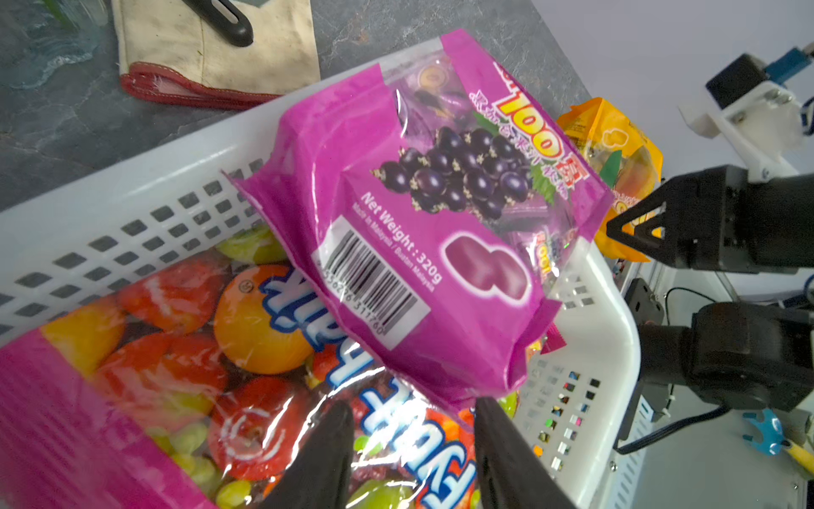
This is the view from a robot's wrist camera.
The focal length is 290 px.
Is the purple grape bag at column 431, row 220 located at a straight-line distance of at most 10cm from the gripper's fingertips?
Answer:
yes
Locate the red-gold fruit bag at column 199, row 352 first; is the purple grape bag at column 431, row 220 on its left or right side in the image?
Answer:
right
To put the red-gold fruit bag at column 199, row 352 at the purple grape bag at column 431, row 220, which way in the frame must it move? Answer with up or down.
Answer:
up
